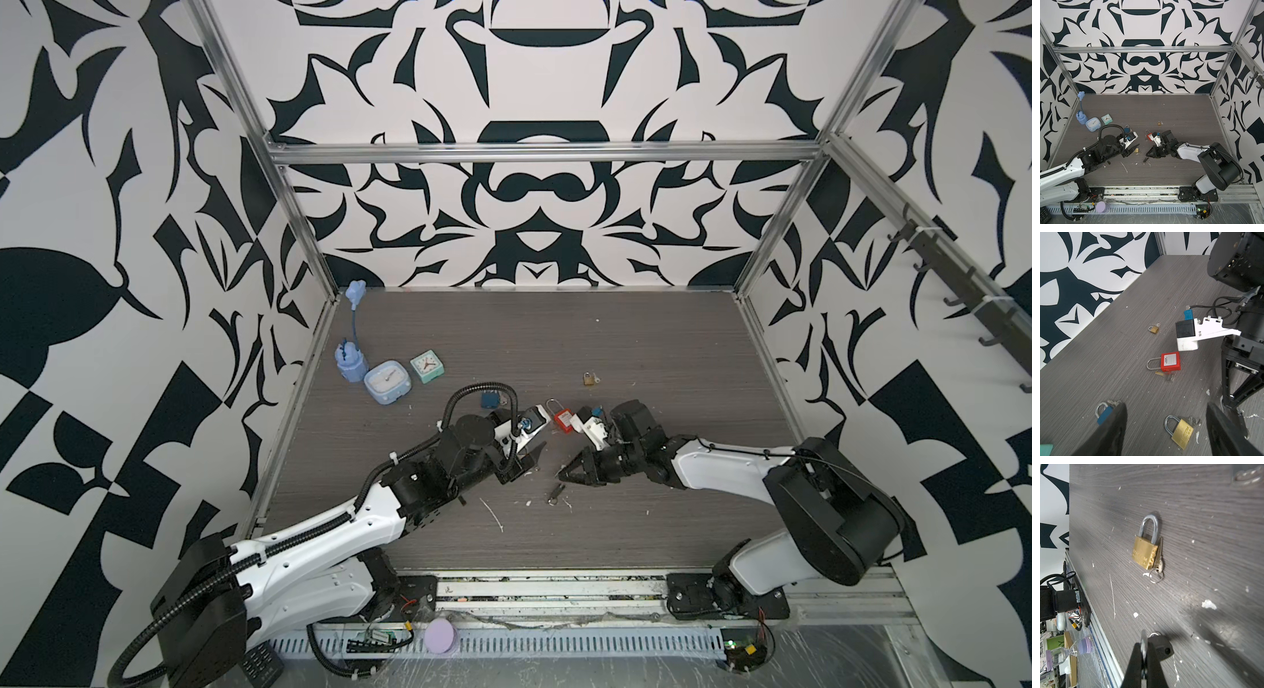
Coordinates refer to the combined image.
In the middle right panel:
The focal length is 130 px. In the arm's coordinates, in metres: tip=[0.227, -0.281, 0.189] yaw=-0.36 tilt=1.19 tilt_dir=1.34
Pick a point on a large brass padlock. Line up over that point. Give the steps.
Large brass padlock: at (1182, 433)
Going straight down, the gripper lands at: (1193, 435)
Offset right in the picture ~ -0.017 m
Offset up in the picture ~ 0.001 m
Picture right, in the arm's axes = (cos(yaw), sin(yaw)) = (cos(-0.36), sin(-0.36)) = (0.936, -0.352)
Picture up, in the arm's axes = (-sin(yaw), cos(yaw)) = (0.352, 0.936)
Move = offset right * picture right + offset up * picture up = -0.017 * (0.936, -0.352) + 0.001 * (0.352, 0.936) = (-0.016, 0.007) m
Goal = tip + move = (0.227, -0.281) + (-0.016, 0.007) = (0.211, -0.274) m
Distance to move = sqrt((-0.016)**2 + 0.007**2) = 0.017 m
Lined up to begin with (within 0.02 m)? 0.017 < 0.02, so yes
